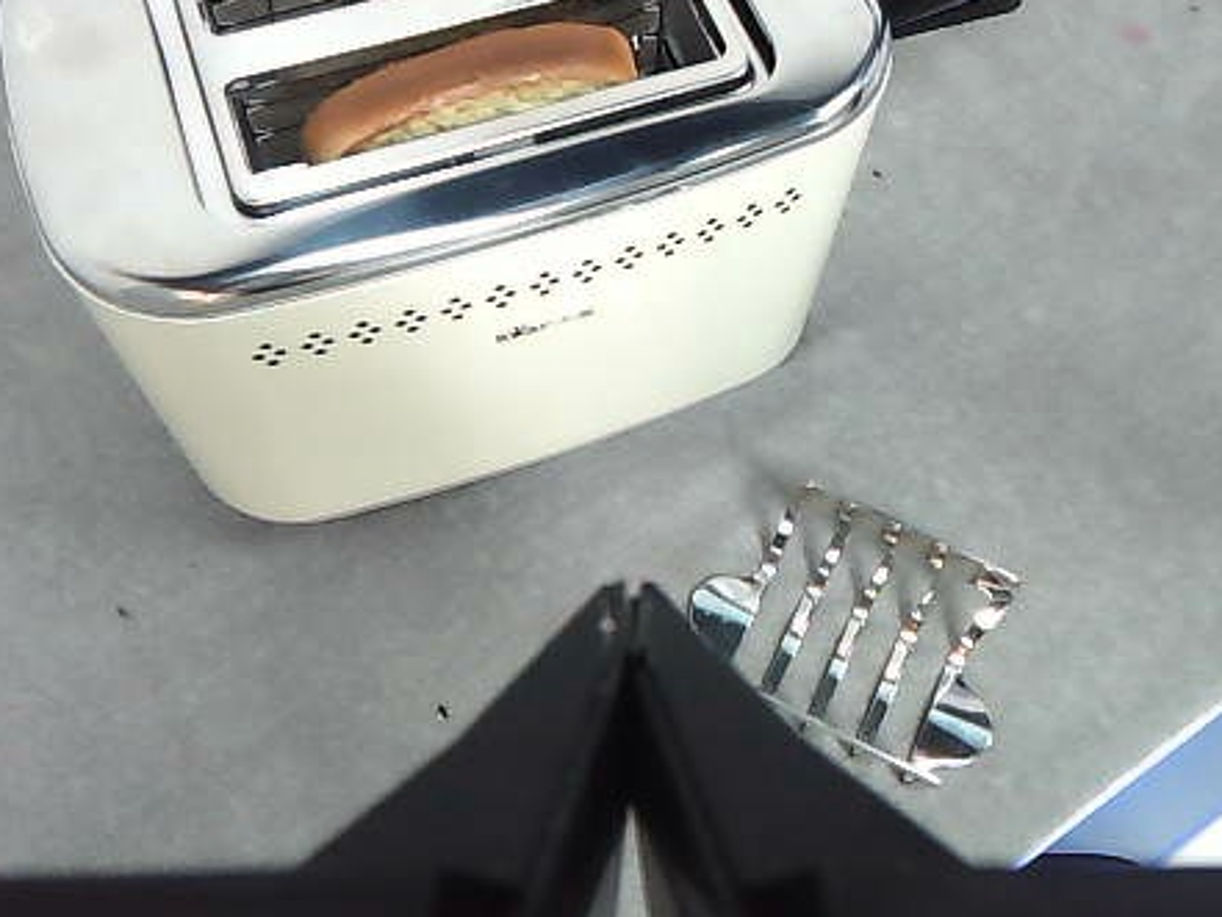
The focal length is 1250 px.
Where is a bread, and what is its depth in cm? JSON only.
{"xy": [475, 78], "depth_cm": 34.3}
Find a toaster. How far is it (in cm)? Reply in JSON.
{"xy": [405, 319], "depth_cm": 35.2}
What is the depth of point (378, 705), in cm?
44.9
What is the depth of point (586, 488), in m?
0.49
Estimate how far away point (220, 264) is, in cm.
31.7
